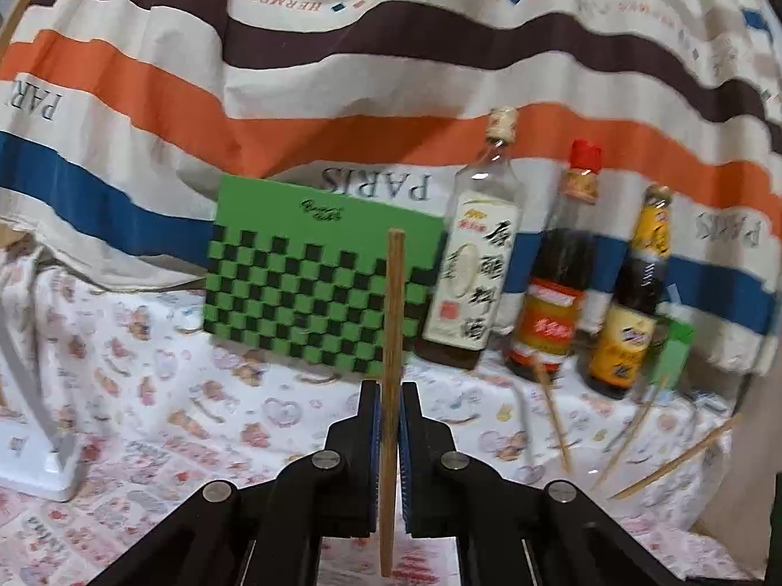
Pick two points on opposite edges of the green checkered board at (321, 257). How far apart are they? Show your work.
Actual span ≈ 13.2 cm
Opposite edges: (299, 360), (336, 194)
Span in pixels = √((336 - 299)² + (360 - 194)²) = 170 px
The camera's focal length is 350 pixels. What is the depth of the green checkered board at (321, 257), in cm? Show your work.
Distance = focal length · actual span / span in pixels = 350 · 13.2 / 170 = 27.2 cm
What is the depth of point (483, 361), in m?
0.362
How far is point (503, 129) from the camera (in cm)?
28.8
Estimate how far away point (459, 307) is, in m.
0.315
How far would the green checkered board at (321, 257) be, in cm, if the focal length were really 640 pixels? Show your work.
Distance = focal length · actual span / span in pixels = 640 · 13.2 / 170 = 49.7 cm
